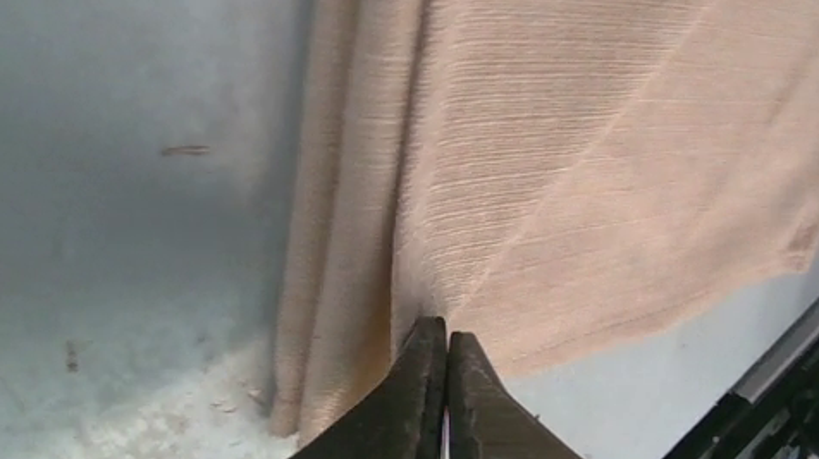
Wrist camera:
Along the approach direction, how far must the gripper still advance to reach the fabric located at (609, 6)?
0.060 m
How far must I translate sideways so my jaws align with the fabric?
0.035 m right
